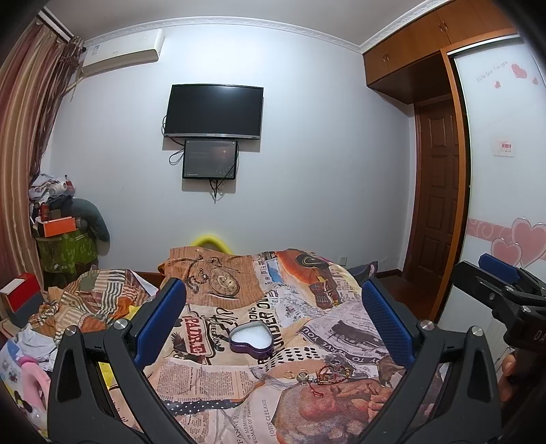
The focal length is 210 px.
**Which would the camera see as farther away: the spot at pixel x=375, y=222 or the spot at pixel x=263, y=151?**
the spot at pixel x=375, y=222

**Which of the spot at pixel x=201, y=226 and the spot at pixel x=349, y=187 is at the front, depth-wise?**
the spot at pixel x=201, y=226

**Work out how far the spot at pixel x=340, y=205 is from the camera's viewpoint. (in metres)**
1.81 m

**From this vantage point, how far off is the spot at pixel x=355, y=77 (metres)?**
1.63 m

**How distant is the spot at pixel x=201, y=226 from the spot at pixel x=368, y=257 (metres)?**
1.65 m

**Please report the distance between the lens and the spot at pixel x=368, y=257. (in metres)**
2.00 m

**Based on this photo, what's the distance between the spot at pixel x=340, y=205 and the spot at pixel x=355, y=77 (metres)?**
1.33 m

